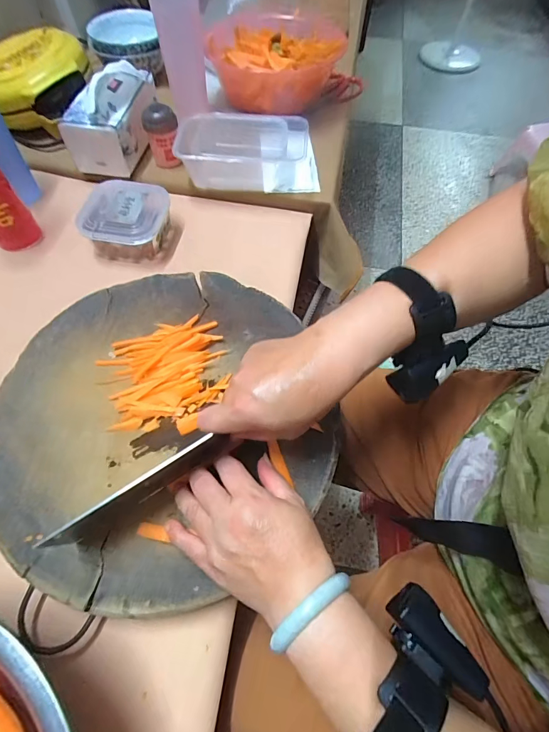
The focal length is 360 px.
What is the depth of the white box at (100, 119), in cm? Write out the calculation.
Edge pixels: (118, 61), (118, 178)
True size ≈ 18.4 cm
Size in the image = 178 - 61 = 117 px
Depth = focal length × true size / size in the image = 360 × 18.4 / 117 = 56.6 cm
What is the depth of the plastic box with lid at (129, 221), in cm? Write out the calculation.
Edge pixels: (76, 221), (170, 221)
True size ≈ 13.6 cm
Size in the image = 170 - 76 = 94 px
Depth = focal length × true size / size in the image = 360 × 13.6 / 94 = 52.1 cm
